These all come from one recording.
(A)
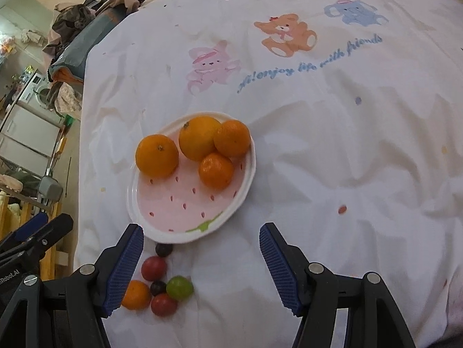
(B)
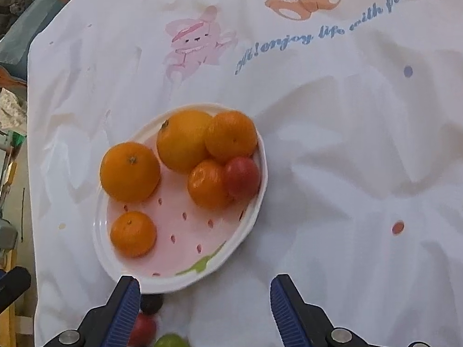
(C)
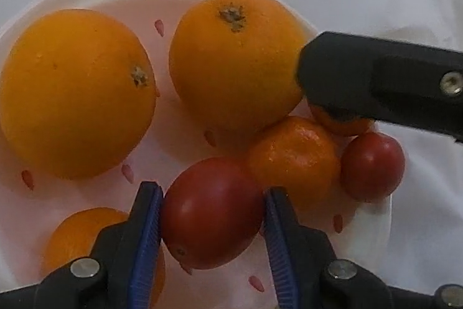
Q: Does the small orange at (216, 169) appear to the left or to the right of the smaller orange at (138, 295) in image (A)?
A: right
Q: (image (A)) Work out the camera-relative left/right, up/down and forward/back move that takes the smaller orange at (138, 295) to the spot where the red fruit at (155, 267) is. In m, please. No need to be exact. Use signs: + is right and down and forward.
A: [0.02, -0.04, 0.02]
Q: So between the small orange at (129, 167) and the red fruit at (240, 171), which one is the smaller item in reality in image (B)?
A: red fruit
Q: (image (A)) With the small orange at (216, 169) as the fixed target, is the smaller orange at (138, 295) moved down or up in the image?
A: up
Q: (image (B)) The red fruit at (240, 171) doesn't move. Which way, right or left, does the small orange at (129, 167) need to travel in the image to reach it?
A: right
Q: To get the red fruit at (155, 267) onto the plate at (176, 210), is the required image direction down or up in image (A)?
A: up
